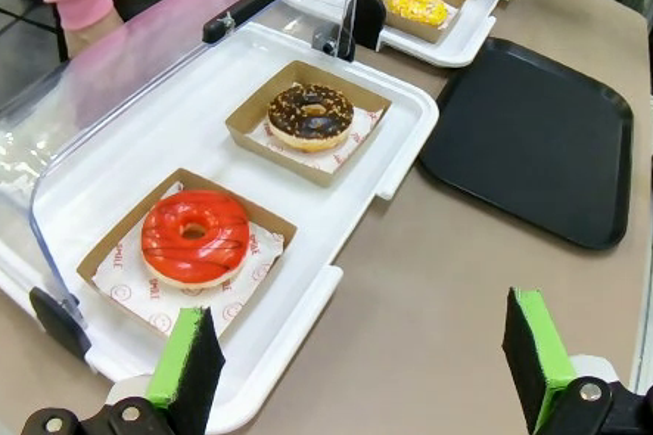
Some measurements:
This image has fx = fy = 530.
**Question:** Find the depth of the red donut at (x=195, y=232). Give it in cm. Leave out the unit.
**Answer:** 43.1

**Question:** Hey, how wide's the red donut at (x=195, y=232)? Give it in cm. Leave out the unit.
**Answer:** 8.9

**Question:** Give me the range from the camera to the white tray at (x=173, y=129). Give it in cm. Leave out the unit.
**Answer:** 55.6

